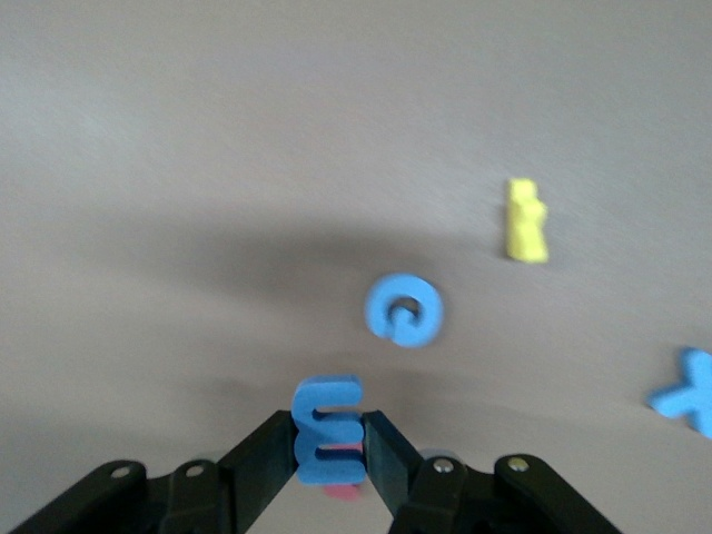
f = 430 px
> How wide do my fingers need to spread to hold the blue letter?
approx. 22 mm
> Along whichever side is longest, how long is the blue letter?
approx. 38 mm
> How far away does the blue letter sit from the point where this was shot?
approx. 145 mm
